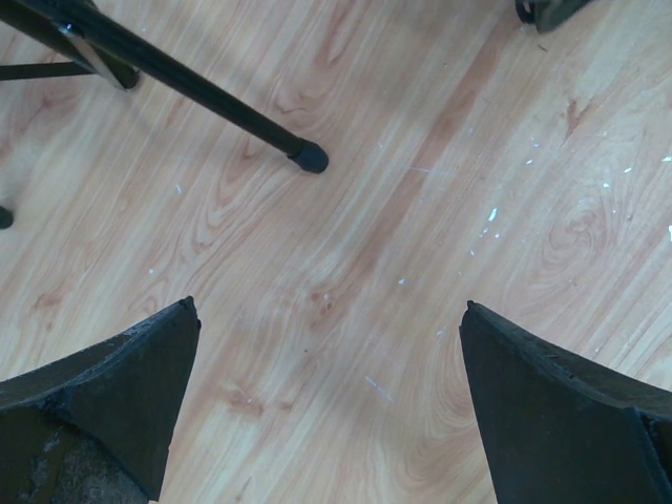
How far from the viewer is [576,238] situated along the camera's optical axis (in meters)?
0.27

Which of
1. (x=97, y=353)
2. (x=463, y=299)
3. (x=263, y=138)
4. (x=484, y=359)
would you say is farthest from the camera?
(x=463, y=299)

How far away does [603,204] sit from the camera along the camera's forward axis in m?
0.27

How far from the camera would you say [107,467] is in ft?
0.29

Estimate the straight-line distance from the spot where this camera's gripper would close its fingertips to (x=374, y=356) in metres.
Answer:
0.16

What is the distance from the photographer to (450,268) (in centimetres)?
28.7

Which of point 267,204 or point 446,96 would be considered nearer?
point 446,96

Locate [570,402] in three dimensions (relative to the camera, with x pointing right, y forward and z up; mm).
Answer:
(42, 82, -27)

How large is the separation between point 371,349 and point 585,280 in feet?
0.45

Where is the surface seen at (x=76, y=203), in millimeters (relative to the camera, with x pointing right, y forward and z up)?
(-204, 352, 38)

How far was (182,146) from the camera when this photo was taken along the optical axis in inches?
13.08

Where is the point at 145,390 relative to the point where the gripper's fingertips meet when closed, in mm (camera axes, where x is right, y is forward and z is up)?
(-42, -44, -13)

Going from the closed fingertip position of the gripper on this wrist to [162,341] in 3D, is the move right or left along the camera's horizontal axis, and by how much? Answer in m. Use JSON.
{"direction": "left", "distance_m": 0.042}

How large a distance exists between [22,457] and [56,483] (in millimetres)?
11

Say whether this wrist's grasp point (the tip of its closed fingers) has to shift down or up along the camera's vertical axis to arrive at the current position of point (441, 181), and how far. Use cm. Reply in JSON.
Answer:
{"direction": "up", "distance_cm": 6.4}

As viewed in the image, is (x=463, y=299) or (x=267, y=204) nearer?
(x=463, y=299)

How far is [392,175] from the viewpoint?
297mm

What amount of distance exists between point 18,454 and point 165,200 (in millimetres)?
292

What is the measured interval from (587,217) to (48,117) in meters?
0.40

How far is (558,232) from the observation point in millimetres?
273

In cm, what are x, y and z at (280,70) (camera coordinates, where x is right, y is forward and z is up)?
(-3.8, 31.6, 12.6)

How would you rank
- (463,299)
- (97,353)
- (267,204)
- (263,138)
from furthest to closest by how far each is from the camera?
(267,204) > (463,299) > (263,138) > (97,353)

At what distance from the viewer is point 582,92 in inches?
10.69

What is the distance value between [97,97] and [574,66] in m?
0.34

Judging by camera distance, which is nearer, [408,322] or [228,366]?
[408,322]

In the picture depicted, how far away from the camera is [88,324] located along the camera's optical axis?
1.140ft

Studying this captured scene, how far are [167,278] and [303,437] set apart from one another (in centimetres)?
15.0
